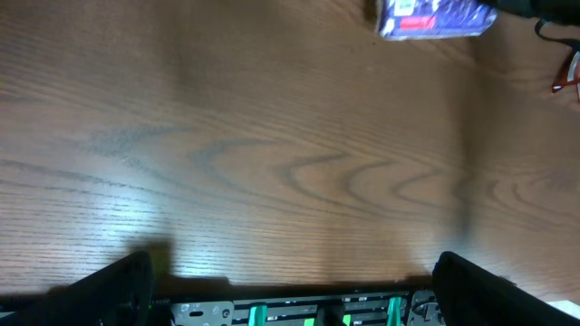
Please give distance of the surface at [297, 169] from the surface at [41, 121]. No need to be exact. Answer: It's about 284mm.
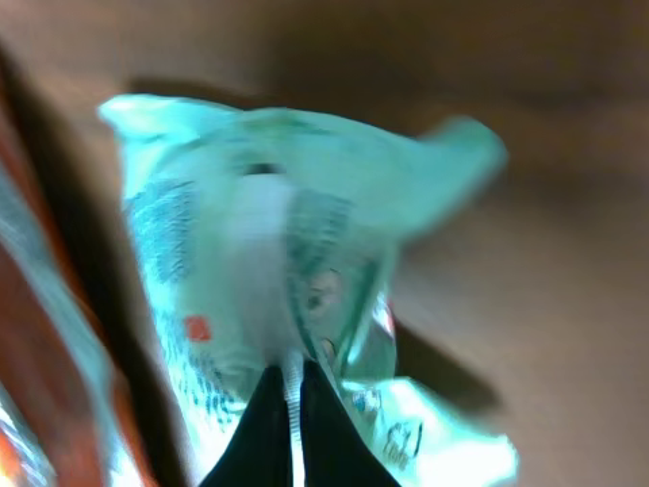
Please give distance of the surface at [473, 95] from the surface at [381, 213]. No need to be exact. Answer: It's about 34mm.
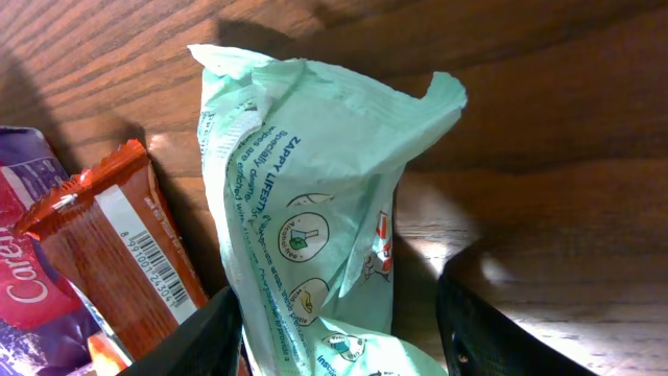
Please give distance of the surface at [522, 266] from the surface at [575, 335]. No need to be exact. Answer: It's about 21mm.
